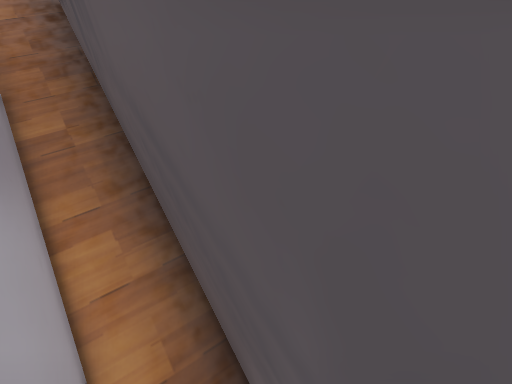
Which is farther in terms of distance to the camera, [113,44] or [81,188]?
[81,188]

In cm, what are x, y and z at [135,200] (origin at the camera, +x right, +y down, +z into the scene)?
(-18.9, 1.3, 45.7)

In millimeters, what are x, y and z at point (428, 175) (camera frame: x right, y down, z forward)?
(30, -3, 50)

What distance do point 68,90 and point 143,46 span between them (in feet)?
1.557

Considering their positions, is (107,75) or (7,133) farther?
(7,133)

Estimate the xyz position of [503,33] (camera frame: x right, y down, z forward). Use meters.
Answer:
(0.030, -0.019, 0.035)

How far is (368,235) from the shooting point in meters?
0.069

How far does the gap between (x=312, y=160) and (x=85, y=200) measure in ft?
1.504

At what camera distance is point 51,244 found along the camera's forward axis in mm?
402

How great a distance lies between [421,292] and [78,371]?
0.394m

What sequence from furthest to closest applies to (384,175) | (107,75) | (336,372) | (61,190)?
(61,190)
(107,75)
(336,372)
(384,175)

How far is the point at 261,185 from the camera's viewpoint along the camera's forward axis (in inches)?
4.31

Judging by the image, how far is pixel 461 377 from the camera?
0.061 meters

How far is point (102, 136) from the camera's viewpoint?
1.664 ft

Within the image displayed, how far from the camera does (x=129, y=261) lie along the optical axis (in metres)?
0.408

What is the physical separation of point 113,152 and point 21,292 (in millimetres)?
274

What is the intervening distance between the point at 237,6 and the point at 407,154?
6.1 cm

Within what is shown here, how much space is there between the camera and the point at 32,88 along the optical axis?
1.755 feet

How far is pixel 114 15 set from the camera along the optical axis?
217 millimetres

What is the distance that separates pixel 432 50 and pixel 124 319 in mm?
423

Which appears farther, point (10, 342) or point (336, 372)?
point (10, 342)

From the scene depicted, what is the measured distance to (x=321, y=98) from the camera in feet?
0.213

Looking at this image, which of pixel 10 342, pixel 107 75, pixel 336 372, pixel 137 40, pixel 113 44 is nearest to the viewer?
pixel 336 372
